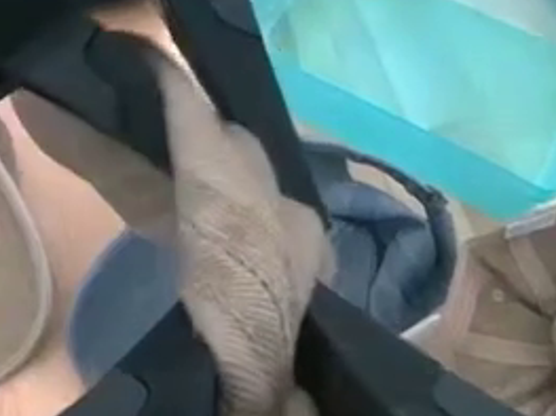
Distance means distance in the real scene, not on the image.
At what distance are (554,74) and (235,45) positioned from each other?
509 mm

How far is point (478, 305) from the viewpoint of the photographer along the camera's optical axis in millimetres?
480

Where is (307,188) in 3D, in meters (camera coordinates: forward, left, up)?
(0.126, -0.005, 0.003)

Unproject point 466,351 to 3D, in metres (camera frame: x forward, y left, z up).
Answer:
(0.473, -0.122, -0.095)

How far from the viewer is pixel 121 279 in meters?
0.45

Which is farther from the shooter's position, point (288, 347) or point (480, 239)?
point (480, 239)

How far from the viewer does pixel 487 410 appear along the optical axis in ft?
0.23

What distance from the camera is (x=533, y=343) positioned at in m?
0.48

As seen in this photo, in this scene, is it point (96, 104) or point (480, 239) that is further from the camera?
point (480, 239)

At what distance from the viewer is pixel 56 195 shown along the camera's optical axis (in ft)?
1.67

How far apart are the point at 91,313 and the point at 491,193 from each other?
283 millimetres

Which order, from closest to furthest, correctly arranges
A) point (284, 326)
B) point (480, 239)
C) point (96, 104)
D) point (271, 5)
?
point (284, 326), point (96, 104), point (480, 239), point (271, 5)

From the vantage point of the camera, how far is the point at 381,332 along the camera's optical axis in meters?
0.09

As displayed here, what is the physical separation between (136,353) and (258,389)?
0.051ft

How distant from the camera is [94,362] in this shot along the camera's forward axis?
437 mm

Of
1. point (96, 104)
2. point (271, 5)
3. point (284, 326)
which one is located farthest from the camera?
point (271, 5)

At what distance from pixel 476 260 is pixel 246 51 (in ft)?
1.16

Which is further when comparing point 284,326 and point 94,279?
point 94,279

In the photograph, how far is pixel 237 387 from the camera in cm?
8.1

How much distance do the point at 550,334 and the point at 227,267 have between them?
432 mm

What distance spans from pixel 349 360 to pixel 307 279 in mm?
18

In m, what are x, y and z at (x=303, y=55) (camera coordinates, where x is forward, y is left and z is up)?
(0.568, -0.019, 0.124)

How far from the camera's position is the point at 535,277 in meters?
0.47
